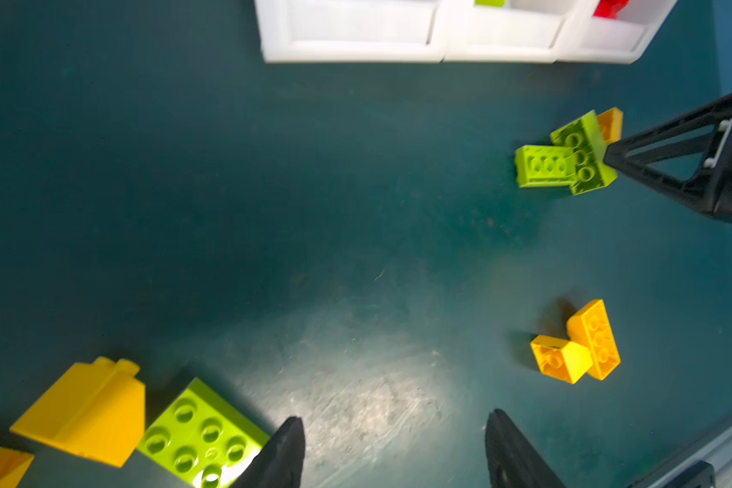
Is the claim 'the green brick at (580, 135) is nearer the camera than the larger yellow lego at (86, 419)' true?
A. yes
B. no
B
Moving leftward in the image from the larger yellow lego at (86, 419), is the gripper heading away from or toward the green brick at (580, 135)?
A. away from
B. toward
A
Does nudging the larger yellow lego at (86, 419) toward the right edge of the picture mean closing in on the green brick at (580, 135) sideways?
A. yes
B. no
A
